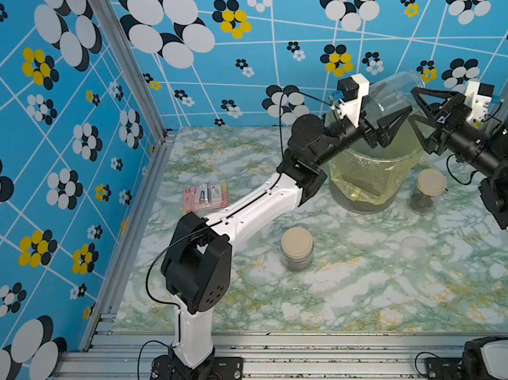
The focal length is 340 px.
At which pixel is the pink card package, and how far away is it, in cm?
(207, 196), 103.0 cm
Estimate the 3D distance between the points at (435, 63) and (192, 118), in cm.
83.8
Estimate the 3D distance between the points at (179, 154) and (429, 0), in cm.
90.3
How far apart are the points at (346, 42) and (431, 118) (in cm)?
52.5
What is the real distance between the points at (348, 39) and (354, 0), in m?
0.109
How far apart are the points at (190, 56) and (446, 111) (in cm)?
78.3
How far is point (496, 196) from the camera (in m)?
0.530
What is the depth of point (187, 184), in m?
1.085
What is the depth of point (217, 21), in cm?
94.9
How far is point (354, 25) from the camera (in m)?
0.960
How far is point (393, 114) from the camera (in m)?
0.611
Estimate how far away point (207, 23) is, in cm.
95.3
